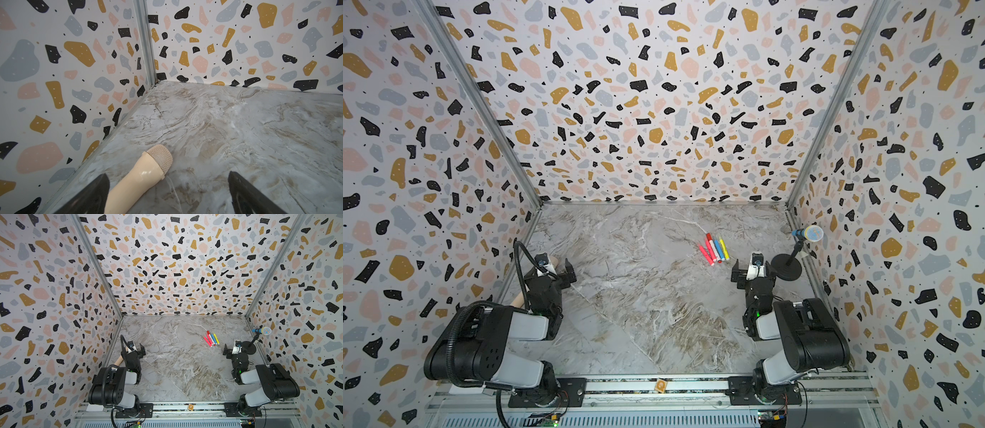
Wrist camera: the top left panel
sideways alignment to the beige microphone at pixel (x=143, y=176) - 3.7 centimetres left
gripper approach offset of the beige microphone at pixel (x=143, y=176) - 4.9 centimetres
